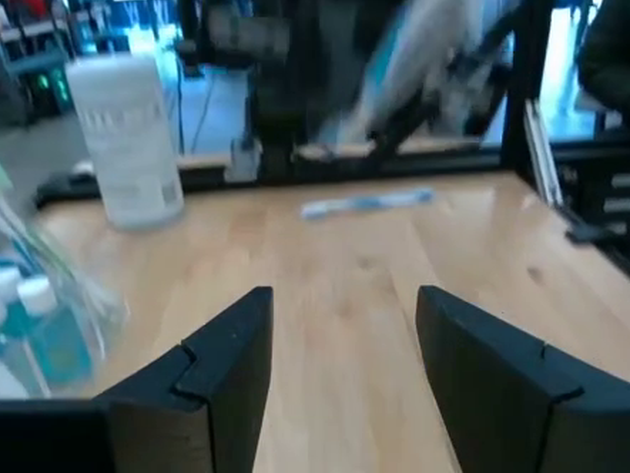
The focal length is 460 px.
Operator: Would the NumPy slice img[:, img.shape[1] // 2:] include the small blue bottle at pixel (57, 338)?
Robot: no
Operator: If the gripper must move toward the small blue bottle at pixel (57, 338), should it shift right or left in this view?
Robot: left
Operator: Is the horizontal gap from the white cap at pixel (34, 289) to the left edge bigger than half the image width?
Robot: no
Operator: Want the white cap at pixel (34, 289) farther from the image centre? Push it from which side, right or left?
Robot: right
